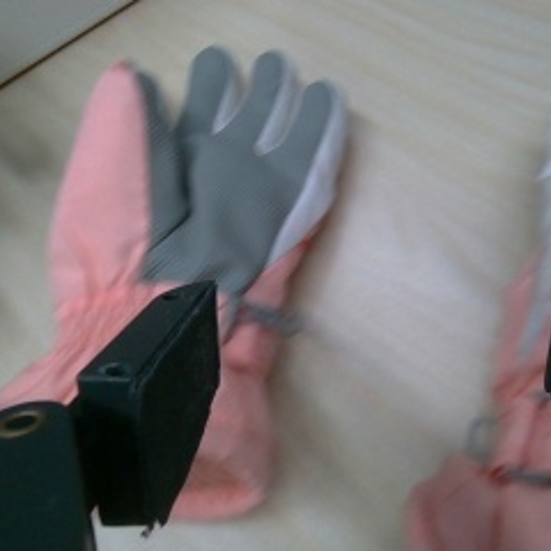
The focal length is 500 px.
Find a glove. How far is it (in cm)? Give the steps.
Pixel: (193, 198)
Edges: (52, 224), (282, 304)
Apparent size = √((282 − 52)² + (304 − 224)²) = 244 px
Real size ≈ 9.0 cm
Distance = focal length × real size / apparent size = 500 × 9.0 / 244 = 18.4 cm
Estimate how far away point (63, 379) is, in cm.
15.5
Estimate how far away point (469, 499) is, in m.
0.129
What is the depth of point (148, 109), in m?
0.200
